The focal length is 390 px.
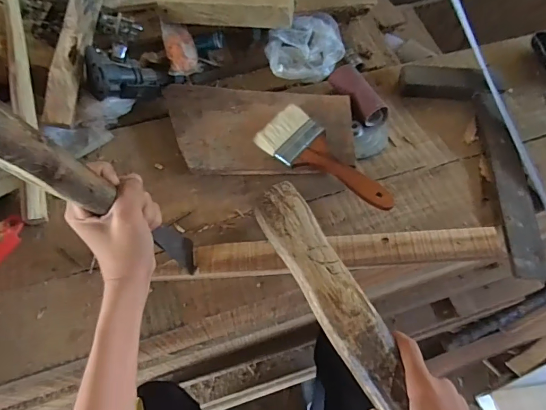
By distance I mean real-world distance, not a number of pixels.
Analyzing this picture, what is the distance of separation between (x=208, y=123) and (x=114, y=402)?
0.357 meters

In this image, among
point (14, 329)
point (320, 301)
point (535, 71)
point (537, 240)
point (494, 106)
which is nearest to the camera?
point (320, 301)

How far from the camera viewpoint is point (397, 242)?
0.439 metres

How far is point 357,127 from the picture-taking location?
1.738ft

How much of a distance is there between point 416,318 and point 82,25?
773 mm

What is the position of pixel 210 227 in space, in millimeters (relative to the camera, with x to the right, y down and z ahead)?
(-76, 27, 467)

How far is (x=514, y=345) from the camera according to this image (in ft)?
3.087

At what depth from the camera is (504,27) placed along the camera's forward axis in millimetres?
1116

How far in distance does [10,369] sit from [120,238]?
0.209m

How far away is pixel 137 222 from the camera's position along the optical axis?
0.310 meters

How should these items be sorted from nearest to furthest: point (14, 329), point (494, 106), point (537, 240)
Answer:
point (14, 329), point (537, 240), point (494, 106)

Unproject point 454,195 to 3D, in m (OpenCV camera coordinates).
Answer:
(0.231, -0.013, 0.490)

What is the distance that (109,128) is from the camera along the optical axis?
1.799ft

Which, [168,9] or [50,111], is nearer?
[50,111]

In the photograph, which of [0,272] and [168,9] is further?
[168,9]

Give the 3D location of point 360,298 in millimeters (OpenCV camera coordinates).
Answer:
(82, 88, 364)

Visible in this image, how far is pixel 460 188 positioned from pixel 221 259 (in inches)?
12.45

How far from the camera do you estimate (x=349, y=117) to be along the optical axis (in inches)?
20.23

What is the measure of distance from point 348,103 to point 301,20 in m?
0.165

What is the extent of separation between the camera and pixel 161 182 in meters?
0.492

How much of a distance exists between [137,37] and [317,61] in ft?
0.879

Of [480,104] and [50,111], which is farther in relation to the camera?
[480,104]

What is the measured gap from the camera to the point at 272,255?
1.410 ft
